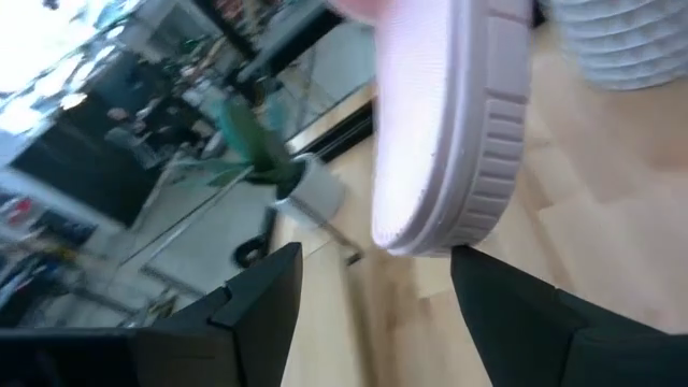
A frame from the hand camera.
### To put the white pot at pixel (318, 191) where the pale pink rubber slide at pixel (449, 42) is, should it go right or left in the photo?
right

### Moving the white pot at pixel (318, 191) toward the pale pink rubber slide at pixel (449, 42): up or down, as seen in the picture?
up

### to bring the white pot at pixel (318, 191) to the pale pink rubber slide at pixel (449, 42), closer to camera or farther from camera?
closer

